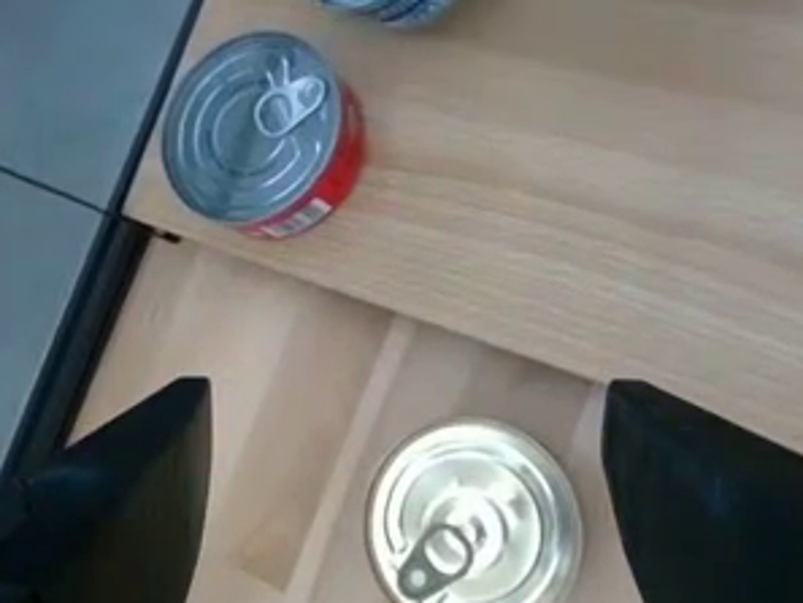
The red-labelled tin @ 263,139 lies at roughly 14.5 in from the camera.
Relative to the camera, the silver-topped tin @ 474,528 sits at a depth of 13.2 in.
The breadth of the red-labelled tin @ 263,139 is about 3.5 in.
